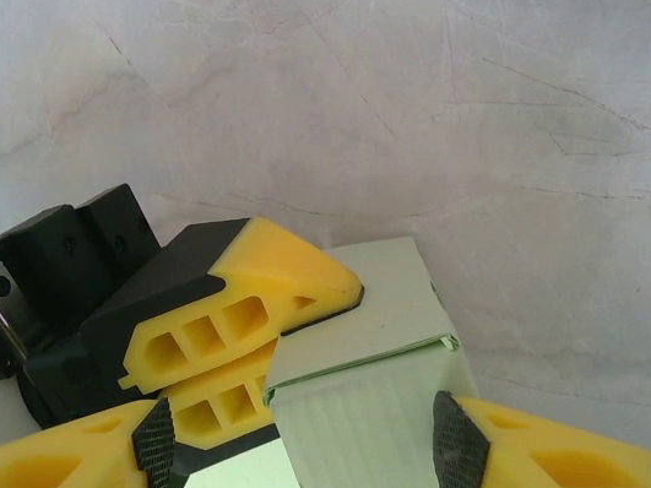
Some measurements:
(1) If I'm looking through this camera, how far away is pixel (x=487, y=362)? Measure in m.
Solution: about 0.196 m
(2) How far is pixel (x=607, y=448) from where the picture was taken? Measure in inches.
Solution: about 2.8 in
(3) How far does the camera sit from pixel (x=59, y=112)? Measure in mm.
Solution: about 252 mm
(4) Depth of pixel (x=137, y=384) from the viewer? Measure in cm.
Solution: about 12.6 cm
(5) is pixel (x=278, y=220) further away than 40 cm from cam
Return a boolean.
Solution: false
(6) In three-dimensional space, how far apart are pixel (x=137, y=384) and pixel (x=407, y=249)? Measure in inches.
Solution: about 3.8 in
